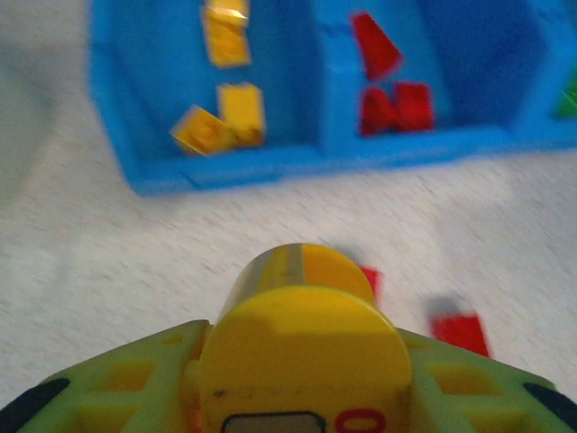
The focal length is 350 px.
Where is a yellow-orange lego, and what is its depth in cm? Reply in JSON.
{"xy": [227, 42], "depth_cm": 32.4}
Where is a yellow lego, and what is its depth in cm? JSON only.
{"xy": [241, 108], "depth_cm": 28.8}
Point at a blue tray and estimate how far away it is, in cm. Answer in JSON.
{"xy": [496, 59], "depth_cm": 27.8}
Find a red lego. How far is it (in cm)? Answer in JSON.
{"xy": [413, 101], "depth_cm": 31.6}
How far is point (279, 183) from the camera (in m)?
0.309
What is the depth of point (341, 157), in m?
0.255
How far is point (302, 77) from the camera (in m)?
0.291
